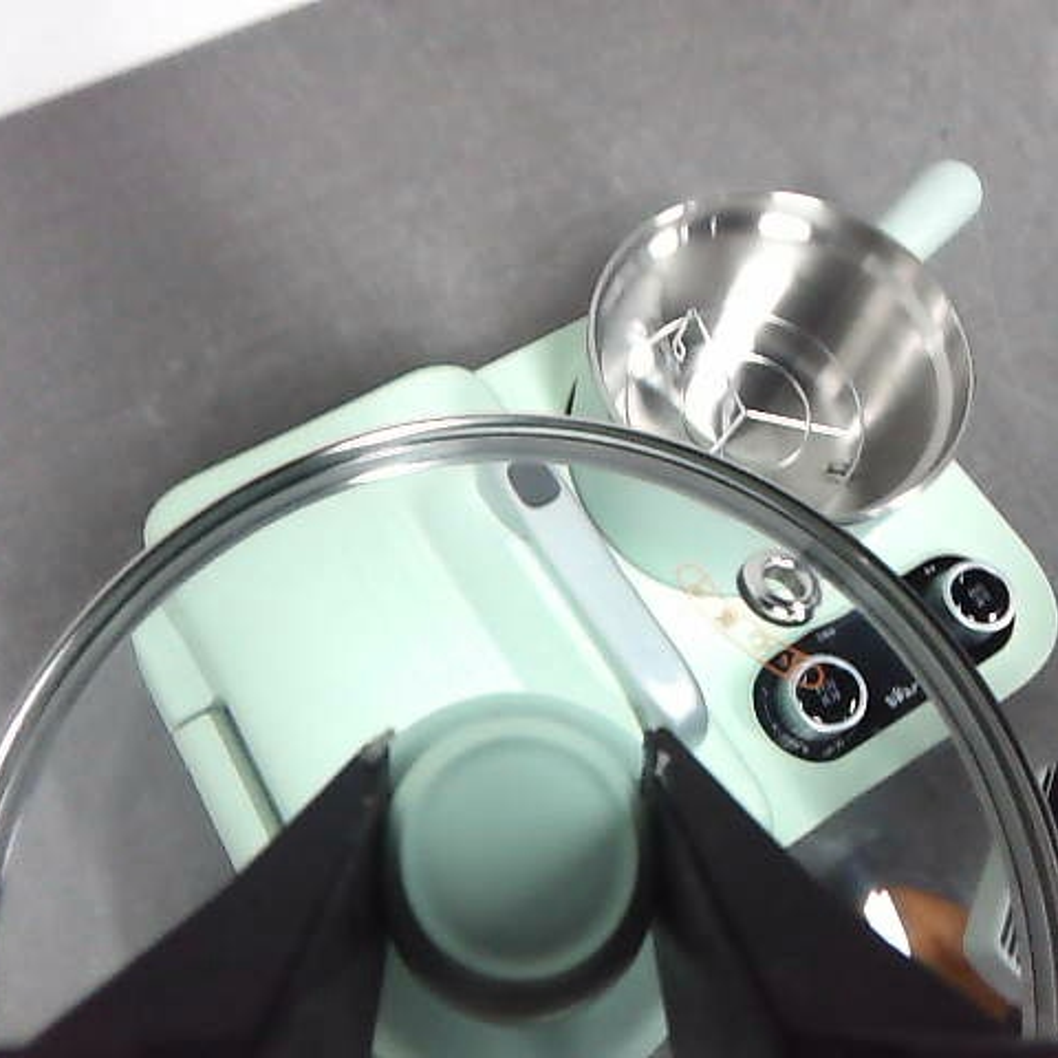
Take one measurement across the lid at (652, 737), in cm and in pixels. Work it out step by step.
Physical size ≈ 15.0 cm
Endpoints: (7, 732), (1010, 741)
Size in the image = √((1010 - 7)² + (741 - 732)²) = 1003 px
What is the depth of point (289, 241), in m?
0.577
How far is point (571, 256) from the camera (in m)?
0.587
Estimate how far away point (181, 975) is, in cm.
7.5
